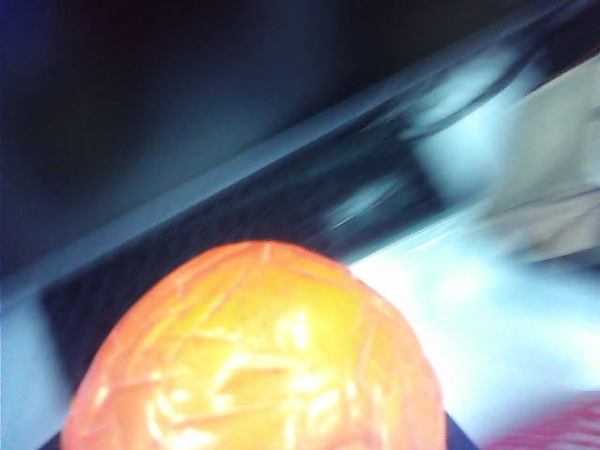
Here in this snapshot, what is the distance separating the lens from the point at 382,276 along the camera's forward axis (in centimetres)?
47.7

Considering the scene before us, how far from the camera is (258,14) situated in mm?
228

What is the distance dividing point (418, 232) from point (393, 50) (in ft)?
0.726

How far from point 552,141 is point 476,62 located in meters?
0.178

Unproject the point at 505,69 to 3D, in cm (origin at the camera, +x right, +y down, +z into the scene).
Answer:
(26.0, -20.6, 56.3)

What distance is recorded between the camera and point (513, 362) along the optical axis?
1.497ft

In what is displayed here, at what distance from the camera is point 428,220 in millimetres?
494

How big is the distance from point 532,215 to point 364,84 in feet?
0.706

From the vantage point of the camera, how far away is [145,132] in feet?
0.805

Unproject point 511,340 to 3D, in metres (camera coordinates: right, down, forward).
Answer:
(0.221, 0.125, 0.466)

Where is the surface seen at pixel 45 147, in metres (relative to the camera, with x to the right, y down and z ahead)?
(-0.129, -0.039, 0.210)

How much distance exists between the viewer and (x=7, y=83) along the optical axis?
17.3 centimetres

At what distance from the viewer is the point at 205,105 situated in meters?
0.258

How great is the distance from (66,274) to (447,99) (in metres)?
0.497

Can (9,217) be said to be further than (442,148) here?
No

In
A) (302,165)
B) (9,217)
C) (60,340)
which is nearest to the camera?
(9,217)

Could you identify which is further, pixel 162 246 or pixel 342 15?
pixel 162 246

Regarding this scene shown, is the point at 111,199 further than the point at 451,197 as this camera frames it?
No

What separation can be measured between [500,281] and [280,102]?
342 millimetres

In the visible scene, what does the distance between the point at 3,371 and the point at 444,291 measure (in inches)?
17.47

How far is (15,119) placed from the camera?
18.8 centimetres

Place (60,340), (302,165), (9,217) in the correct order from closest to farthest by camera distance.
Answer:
(9,217)
(60,340)
(302,165)

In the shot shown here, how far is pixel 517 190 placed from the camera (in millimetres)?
451
